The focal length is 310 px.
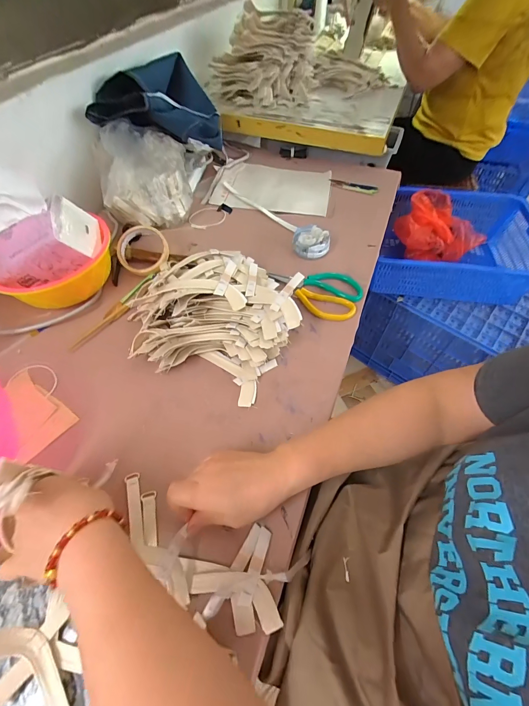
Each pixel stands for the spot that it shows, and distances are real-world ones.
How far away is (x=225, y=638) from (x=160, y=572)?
8.6 centimetres

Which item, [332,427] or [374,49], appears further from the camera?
[374,49]

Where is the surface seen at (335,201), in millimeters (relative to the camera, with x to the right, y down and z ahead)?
(158, -336, 696)

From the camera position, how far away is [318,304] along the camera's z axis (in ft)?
1.75

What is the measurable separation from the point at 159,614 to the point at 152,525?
147mm

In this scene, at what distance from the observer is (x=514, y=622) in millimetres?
191

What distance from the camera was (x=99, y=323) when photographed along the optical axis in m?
0.52

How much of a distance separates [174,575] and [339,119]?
95.7cm

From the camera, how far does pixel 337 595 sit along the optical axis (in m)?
0.35

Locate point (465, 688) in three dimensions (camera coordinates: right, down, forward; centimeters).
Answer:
(12.9, 21.5, 20.2)

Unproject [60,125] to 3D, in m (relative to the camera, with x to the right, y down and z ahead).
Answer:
(-0.363, -0.405, 0.559)

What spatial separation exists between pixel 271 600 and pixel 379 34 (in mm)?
1485

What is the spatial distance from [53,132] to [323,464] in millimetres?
698

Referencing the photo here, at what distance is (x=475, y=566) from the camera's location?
0.23 meters

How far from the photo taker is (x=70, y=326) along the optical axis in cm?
51.0

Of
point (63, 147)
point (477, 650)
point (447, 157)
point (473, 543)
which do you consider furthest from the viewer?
point (447, 157)

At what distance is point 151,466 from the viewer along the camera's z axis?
392mm

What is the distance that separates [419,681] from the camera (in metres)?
0.30

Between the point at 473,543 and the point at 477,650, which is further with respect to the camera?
the point at 473,543

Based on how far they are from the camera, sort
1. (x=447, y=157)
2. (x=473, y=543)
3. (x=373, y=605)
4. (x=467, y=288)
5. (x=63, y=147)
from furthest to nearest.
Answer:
(x=447, y=157), (x=467, y=288), (x=63, y=147), (x=373, y=605), (x=473, y=543)

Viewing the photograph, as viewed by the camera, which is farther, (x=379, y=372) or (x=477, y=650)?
(x=379, y=372)

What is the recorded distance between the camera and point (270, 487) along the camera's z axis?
313 mm

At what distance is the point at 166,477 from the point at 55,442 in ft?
0.50
